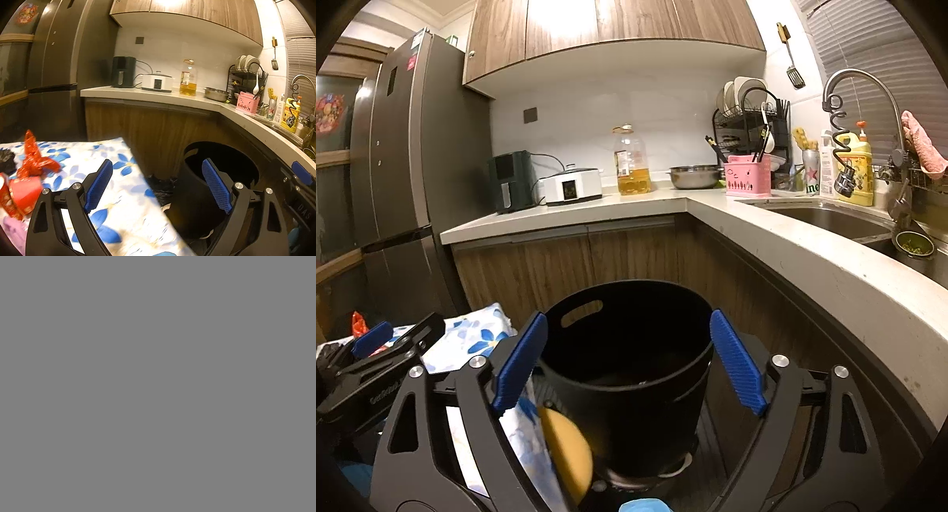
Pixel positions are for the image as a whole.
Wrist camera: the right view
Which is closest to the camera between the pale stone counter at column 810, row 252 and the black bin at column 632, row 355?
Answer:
The pale stone counter, I think.
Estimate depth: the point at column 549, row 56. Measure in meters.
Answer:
It's roughly 0.771 meters from the lens.
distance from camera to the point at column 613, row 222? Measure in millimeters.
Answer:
Estimated at 789 millimeters.
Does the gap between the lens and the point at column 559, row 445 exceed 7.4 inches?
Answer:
yes
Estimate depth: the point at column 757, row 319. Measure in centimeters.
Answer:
That's 37.1 centimeters.
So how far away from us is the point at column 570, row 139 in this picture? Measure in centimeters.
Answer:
Looks like 119.3 centimeters.
